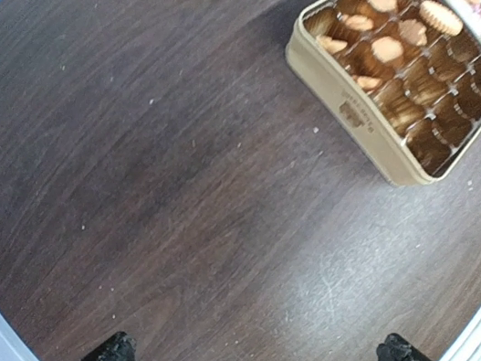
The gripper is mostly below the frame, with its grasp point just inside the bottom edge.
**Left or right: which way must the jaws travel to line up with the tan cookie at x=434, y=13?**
That's right.

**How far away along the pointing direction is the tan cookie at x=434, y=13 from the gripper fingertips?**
Something like 21.9 centimetres.

